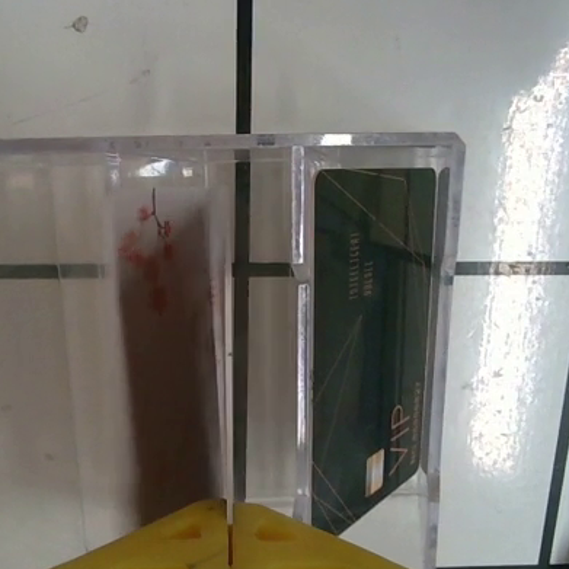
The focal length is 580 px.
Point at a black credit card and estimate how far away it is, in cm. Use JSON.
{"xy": [374, 349], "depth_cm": 13.6}
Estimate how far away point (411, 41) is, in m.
0.15
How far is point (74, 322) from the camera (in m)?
0.16
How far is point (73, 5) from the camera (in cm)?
14.3
